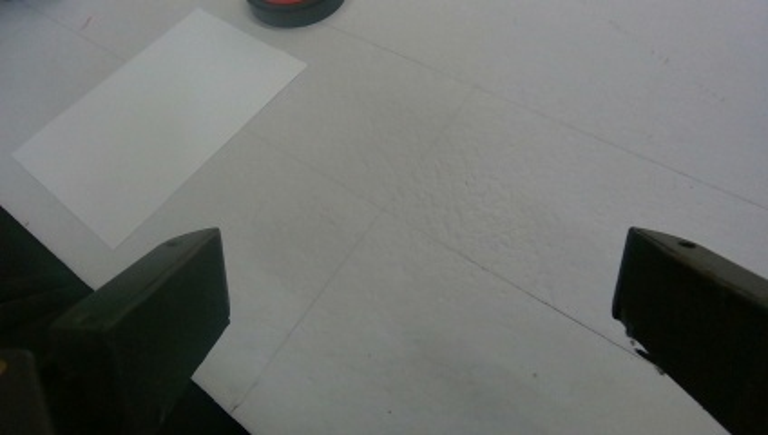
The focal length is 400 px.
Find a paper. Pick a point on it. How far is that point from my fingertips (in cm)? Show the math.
Where the fingertips would meet: at (414, 239), depth ≈ 11.2 cm
Paper: at (113, 156), depth ≈ 21.9 cm
Ahead = object depth − fingertip depth = 21.9 − 11.2 = 10.7 cm
Right of the fingertips ≈ -16.0 cm
Down from the fingertips ≈ -4.0 cm
Straight-line distance = √(ahead² + right² + down²) = √(10.7² + (-16.0)² + (-4.0)²) = 19.7 cm
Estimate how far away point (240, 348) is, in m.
0.167
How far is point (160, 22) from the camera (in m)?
0.268
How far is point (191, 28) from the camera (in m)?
0.263
